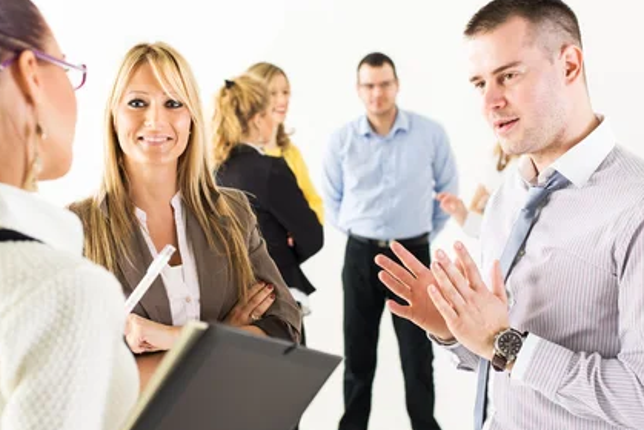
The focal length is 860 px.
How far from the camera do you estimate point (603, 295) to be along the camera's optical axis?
5.30ft

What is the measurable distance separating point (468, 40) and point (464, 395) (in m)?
3.58

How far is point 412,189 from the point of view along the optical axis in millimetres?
4478

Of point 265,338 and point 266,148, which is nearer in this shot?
point 265,338

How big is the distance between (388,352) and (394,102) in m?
1.55

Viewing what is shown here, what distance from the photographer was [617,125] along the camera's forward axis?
4.96 metres

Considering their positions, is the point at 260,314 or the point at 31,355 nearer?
the point at 31,355

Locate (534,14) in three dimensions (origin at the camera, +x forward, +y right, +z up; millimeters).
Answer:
(1766, 425, 402)

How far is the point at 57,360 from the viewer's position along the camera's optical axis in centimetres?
81

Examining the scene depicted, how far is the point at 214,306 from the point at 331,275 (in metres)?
3.08

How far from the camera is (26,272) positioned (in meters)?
0.84

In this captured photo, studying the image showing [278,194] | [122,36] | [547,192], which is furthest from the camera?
[122,36]

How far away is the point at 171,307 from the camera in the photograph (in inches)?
84.3

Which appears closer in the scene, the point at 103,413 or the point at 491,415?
the point at 103,413

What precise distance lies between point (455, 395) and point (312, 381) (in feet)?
13.8

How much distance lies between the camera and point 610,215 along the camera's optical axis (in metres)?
1.60

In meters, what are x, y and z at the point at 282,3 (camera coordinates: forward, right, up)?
(5.13, -0.24, 1.25)

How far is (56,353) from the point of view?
2.67 ft

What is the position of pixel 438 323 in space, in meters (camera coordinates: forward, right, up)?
(1.80, 0.24, -0.22)

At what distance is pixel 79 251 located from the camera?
39.9 inches

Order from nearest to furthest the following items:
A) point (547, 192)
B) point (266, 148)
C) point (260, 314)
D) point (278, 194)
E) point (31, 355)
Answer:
point (31, 355) < point (547, 192) < point (260, 314) < point (278, 194) < point (266, 148)

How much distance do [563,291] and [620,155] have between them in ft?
0.96

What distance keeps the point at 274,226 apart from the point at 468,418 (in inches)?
90.6
